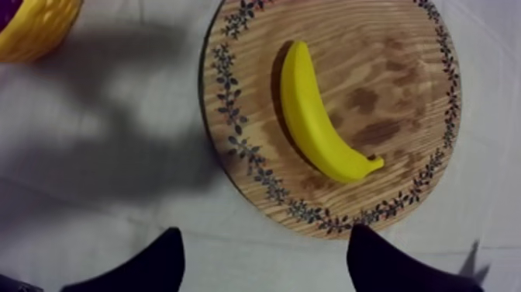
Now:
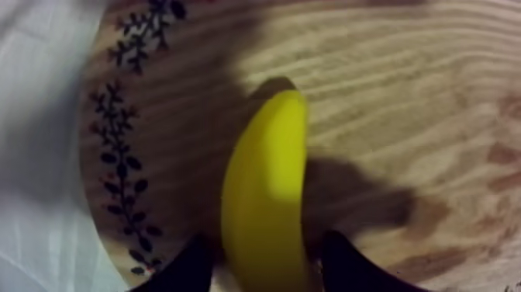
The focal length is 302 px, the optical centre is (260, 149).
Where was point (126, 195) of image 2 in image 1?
[229, 99]
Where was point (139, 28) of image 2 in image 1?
[235, 20]
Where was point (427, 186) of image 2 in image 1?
[361, 83]
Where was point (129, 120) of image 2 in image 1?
[231, 60]
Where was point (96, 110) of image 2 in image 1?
[214, 56]
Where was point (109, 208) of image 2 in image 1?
[219, 109]
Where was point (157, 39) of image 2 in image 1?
[243, 25]
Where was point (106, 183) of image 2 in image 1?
[218, 94]
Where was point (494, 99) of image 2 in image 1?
[380, 40]
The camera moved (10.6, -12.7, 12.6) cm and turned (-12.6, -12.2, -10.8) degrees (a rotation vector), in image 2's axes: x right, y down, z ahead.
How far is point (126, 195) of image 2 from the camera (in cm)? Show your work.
Match in image 1: (229, 99)
Lens distortion: too large to triangulate
Depth ≈ 13.3 cm
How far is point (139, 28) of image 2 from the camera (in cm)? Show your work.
Match in image 1: (235, 20)
Lens distortion: too large to triangulate
Depth ≈ 10.5 cm
